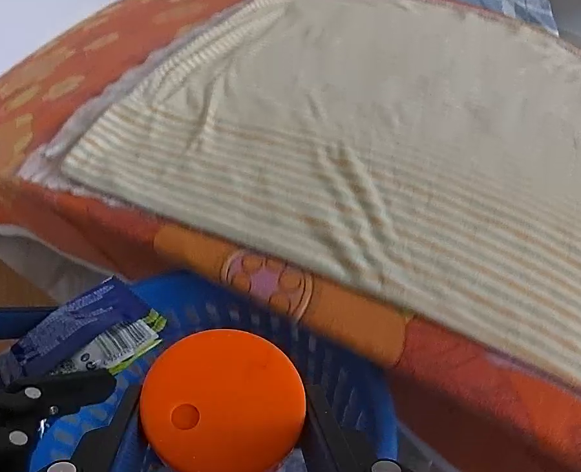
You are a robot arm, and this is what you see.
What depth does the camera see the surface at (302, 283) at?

around 0.210 metres

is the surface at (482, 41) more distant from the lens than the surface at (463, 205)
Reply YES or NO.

YES

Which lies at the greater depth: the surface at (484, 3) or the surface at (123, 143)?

the surface at (484, 3)

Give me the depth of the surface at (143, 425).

around 0.090 metres

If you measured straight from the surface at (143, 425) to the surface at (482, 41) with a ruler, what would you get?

around 0.503 metres

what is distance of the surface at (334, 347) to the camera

around 0.195 metres

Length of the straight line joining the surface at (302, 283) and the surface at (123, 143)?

around 0.202 metres

